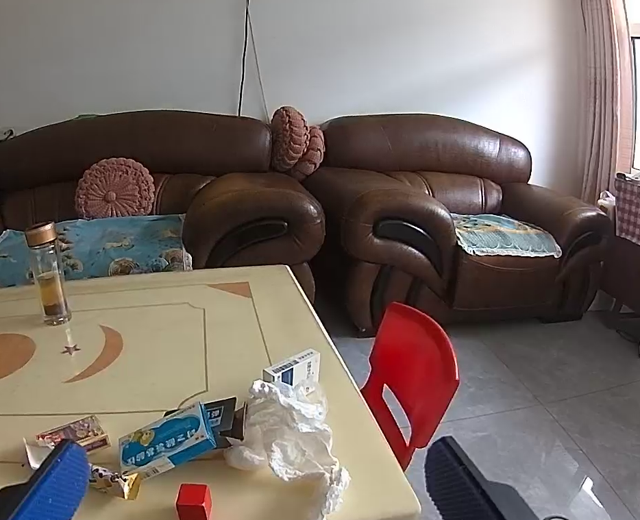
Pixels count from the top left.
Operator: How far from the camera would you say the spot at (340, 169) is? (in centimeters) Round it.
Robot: Approximately 209 centimeters
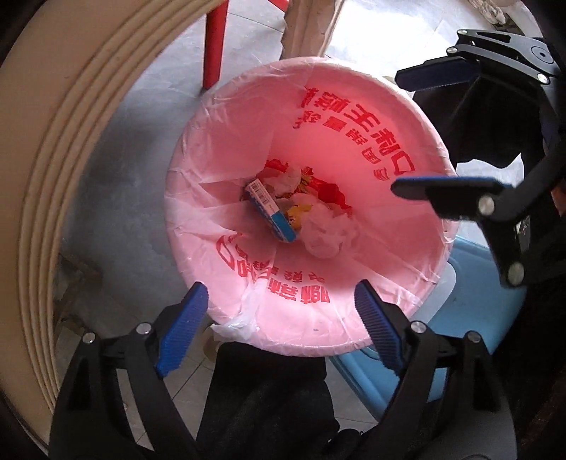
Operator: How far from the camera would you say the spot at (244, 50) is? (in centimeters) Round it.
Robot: Approximately 40 centimeters
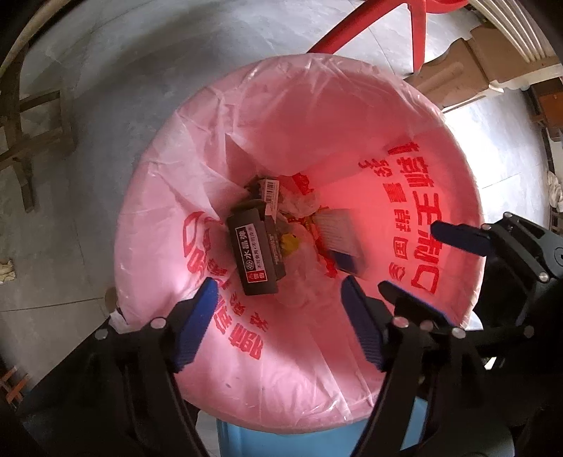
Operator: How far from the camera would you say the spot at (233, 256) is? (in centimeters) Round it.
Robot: Approximately 26 centimeters
